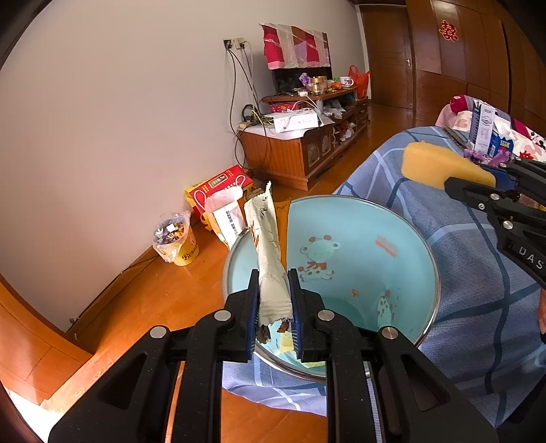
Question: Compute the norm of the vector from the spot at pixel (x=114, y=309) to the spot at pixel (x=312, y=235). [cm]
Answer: About 119.4 cm.

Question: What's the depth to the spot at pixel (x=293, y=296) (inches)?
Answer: About 3.6 in.

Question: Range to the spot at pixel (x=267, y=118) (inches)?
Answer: About 47.2 in.

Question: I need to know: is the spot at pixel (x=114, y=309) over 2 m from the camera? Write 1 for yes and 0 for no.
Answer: 0

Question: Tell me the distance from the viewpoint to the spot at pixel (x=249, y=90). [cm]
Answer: About 127.2 cm.

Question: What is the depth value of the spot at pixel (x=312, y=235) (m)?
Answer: About 0.316 m.

